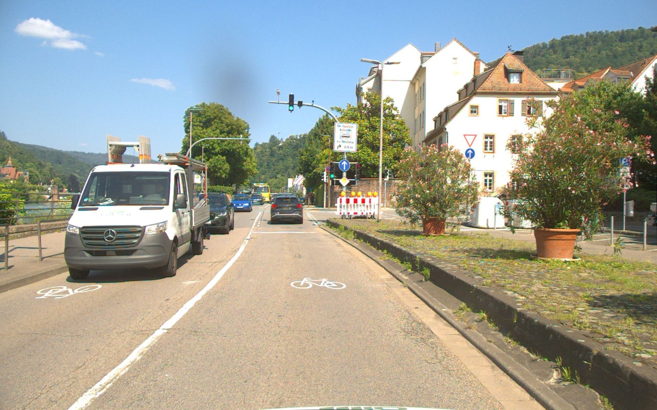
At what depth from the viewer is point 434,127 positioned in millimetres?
59845

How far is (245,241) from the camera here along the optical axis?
18.4 meters

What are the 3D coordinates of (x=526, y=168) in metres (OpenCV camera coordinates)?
(3.42, -0.56, 9.85)

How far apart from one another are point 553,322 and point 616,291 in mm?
2170

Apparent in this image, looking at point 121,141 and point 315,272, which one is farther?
point 121,141

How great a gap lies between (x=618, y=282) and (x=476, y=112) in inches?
1701

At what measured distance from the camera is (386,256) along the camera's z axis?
13517mm

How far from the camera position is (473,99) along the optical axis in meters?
48.5

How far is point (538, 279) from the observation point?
7361 millimetres

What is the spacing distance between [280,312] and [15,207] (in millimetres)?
17026

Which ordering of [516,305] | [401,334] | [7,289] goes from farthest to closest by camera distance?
[7,289]
[401,334]
[516,305]

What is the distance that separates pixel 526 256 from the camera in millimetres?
10348

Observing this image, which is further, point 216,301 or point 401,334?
point 216,301

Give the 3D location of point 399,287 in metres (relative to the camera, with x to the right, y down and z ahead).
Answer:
(1.12, 1.41, 9.47)

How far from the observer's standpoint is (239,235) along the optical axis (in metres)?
21.9

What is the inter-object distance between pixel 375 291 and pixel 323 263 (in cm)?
392

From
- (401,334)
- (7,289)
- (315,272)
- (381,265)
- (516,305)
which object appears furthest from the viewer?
(381,265)

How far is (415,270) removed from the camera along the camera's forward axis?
1065 centimetres

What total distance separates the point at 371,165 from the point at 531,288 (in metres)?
44.6

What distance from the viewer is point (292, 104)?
95.9 ft

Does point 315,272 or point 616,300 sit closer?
point 616,300

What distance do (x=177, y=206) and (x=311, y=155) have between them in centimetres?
5697

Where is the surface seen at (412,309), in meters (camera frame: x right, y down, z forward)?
(1.09, 1.43, 7.65)
